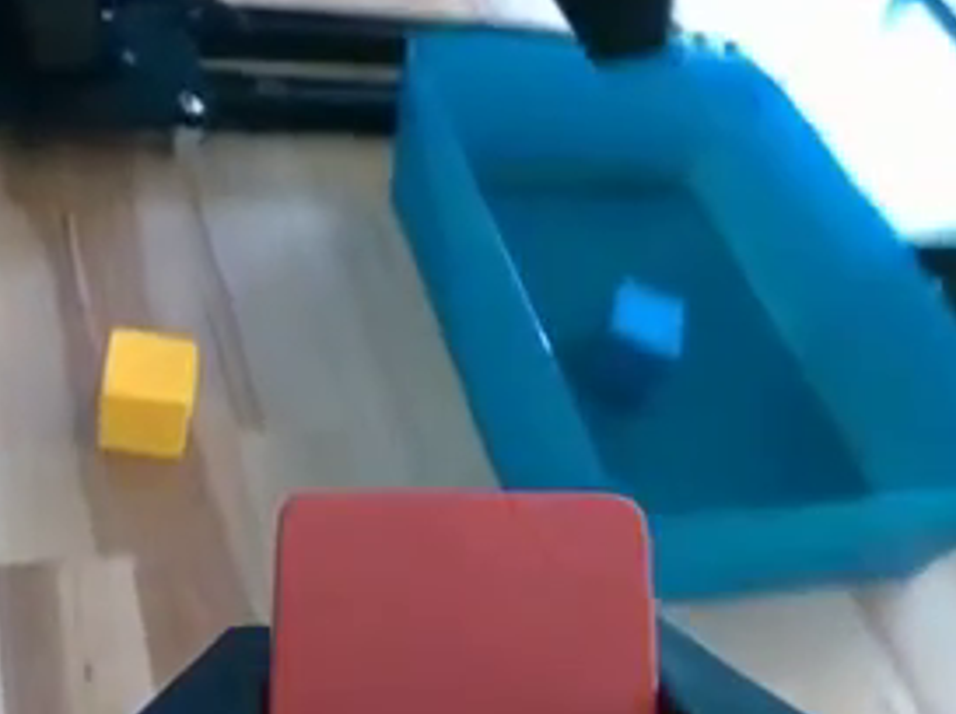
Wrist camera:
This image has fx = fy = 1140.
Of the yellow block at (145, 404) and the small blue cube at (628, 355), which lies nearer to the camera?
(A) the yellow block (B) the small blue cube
(A) the yellow block
